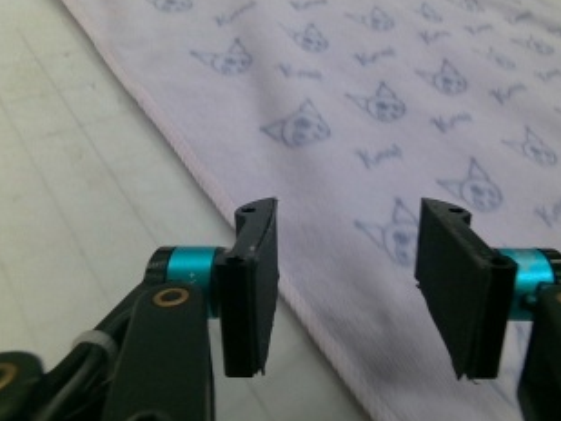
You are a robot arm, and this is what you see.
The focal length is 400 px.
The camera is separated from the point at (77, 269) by 5 in.
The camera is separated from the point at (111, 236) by 5 in.
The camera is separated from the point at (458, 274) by 3 in.
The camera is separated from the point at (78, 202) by 5 in.
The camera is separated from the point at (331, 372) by 5 in.
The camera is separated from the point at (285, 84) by 8 in.
